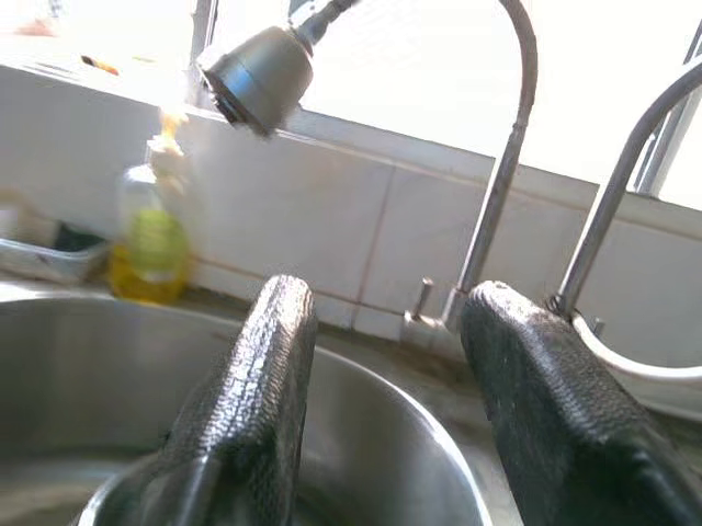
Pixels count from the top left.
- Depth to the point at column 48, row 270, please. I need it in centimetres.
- 42.9 centimetres.
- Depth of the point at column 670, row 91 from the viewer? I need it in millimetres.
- 317 millimetres.
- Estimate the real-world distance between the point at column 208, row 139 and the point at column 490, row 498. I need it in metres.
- 0.415 metres.
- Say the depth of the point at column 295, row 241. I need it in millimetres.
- 491 millimetres.
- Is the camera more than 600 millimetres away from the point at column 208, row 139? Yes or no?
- No.
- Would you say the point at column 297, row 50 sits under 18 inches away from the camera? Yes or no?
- Yes.
